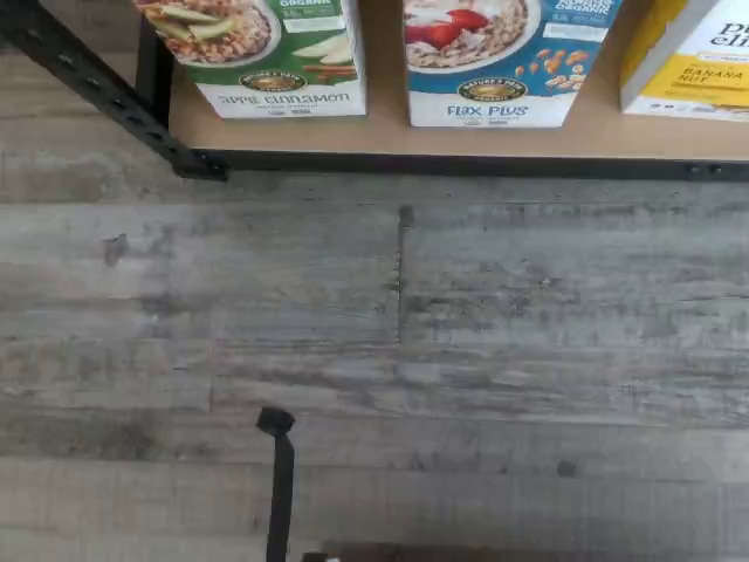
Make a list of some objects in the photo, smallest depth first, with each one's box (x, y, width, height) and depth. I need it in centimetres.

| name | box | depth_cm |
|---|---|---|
| yellow cereal box | [621, 0, 128, 122] | 47.7 |
| blue cereal box | [404, 0, 219, 128] | 48.4 |
| green cereal box | [135, 0, 230, 118] | 49.3 |

